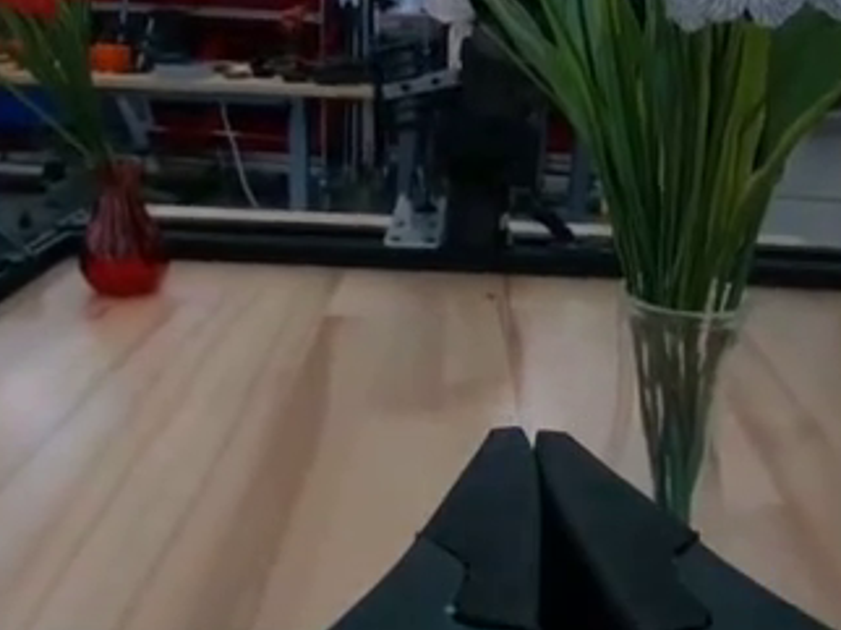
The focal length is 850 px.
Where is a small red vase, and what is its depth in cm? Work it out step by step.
Position in the image: (124, 257)
Edges: (122, 163), (122, 296)
Apparent size = 296 - 163 = 133 px
Physical size ≈ 10.4 cm
Distance = focal length * physical size / apparent size = 850 * 10.4 / 133 = 66.5 cm
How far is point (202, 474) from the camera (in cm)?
43.8
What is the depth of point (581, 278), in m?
0.762
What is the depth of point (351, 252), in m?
0.763
